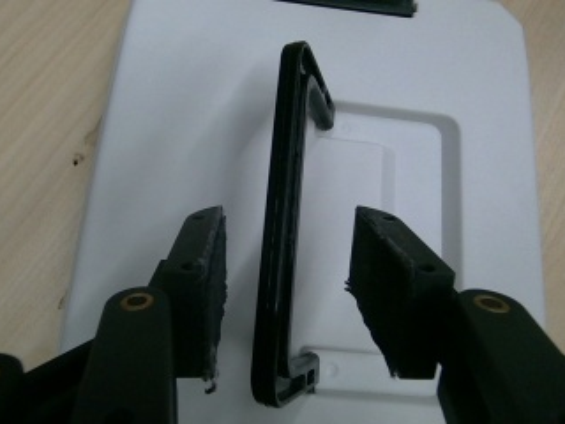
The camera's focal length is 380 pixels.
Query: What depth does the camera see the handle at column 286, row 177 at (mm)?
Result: 105 mm.
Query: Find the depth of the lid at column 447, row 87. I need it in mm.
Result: 166 mm.
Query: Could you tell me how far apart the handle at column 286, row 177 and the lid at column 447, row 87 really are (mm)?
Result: 101 mm.
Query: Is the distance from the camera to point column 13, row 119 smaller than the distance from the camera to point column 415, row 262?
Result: Nope.
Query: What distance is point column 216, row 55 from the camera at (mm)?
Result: 157 mm.
